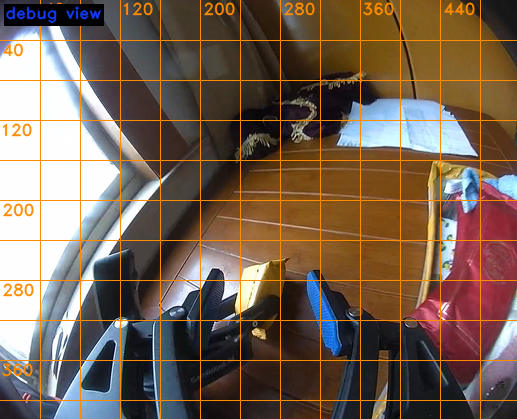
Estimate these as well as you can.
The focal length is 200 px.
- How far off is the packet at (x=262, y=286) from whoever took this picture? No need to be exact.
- About 18 cm
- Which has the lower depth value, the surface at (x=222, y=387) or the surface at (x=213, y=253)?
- The surface at (x=222, y=387)
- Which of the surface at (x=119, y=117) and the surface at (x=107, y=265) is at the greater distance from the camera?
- The surface at (x=119, y=117)
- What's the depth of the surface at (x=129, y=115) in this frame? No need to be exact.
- About 28 cm
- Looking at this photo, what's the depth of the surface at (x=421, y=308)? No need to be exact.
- About 10 cm
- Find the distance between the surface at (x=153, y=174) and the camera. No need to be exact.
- About 37 cm
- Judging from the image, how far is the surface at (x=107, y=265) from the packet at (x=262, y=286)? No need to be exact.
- About 13 cm
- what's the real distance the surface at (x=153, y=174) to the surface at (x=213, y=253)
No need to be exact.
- About 23 cm
